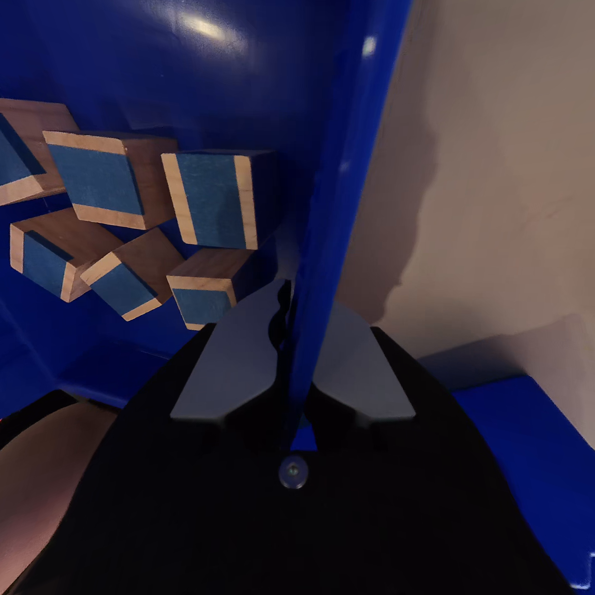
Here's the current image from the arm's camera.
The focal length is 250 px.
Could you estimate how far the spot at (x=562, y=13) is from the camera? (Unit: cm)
8.7 centimeters
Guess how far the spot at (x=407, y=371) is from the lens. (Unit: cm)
7.7 centimeters
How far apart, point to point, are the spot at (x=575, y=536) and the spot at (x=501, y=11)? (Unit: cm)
20.7 centimeters
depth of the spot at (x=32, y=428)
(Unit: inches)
10.4 inches
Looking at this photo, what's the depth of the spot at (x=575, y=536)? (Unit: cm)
10.4 centimeters
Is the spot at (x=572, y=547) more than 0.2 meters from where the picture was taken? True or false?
false
